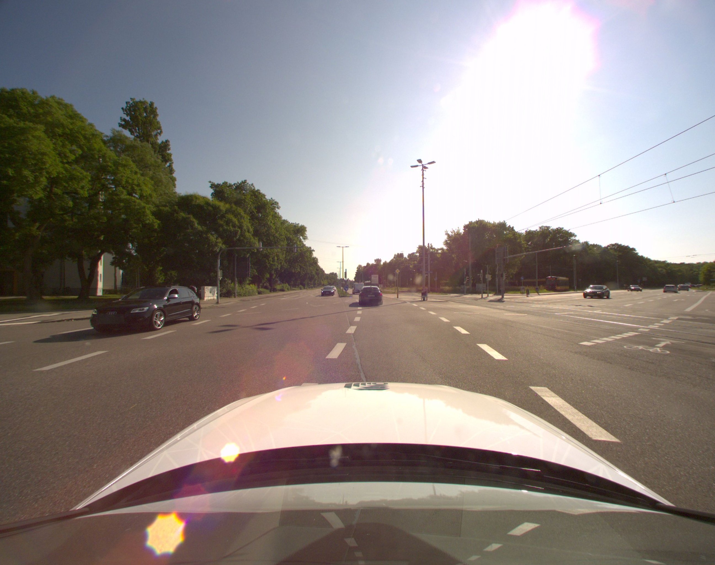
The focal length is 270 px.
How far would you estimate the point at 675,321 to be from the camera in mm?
12307

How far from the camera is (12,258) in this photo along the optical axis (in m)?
22.9

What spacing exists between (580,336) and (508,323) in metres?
2.79

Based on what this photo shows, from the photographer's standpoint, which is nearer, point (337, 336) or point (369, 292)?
point (337, 336)

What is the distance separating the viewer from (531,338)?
798 cm

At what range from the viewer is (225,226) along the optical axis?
28026 mm

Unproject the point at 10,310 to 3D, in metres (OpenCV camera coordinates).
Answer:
(-24.08, 2.02, 18.30)

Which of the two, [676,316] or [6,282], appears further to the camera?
[6,282]

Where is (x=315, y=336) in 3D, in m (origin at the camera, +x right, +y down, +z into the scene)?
(-1.45, 1.68, 8.24)

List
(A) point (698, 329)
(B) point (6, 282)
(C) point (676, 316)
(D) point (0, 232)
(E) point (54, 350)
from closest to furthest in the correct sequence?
(E) point (54, 350)
(A) point (698, 329)
(C) point (676, 316)
(D) point (0, 232)
(B) point (6, 282)

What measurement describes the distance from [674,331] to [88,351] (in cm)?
1870

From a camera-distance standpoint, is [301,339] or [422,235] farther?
[422,235]

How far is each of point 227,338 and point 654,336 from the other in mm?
13796

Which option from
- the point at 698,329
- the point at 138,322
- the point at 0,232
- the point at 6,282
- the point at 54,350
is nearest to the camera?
the point at 54,350

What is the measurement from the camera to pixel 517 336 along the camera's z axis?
26.8 ft

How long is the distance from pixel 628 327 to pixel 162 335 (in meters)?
17.6

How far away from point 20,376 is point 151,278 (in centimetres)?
4740

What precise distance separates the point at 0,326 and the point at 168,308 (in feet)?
32.6

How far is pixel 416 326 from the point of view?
10249mm

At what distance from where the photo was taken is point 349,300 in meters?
27.3

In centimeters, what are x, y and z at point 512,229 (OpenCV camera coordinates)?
(4182, -1418, 7448)

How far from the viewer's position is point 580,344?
7.09m

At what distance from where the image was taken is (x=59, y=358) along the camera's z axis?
20.0ft
